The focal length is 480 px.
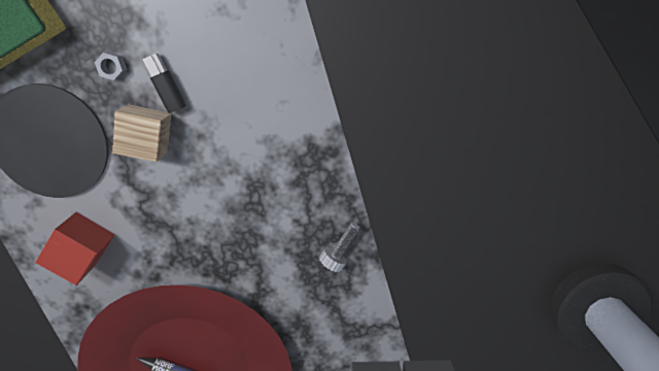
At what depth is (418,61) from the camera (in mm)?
395

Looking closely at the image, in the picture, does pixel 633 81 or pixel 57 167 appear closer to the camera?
pixel 57 167

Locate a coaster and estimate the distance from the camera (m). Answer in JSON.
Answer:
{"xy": [50, 140], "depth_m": 0.411}

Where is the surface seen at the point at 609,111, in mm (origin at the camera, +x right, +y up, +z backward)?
(240, 63, -411)

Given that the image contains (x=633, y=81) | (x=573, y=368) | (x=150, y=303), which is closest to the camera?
(x=150, y=303)

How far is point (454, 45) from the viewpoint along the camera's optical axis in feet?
1.283

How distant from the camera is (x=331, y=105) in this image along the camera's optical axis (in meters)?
0.407

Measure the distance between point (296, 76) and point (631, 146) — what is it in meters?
0.300

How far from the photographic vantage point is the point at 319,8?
381 mm

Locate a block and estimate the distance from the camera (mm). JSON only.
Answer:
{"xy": [141, 133], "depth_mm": 384}

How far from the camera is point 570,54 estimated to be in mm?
394

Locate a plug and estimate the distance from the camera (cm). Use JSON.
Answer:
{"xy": [164, 83], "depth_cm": 38.6}

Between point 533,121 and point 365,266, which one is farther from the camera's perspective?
point 365,266

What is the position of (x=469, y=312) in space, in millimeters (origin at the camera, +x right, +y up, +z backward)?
(140, -127, -479)

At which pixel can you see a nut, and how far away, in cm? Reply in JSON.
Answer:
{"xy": [105, 71], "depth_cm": 38.9}

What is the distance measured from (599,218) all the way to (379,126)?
8.89 inches

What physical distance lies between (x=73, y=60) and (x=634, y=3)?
686 millimetres

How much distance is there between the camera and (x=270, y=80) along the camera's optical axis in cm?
39.9

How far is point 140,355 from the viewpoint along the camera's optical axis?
19.23 inches

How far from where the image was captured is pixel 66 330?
482 mm

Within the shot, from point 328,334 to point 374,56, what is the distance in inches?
10.86

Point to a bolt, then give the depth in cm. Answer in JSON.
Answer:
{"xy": [336, 255], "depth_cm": 43.7}
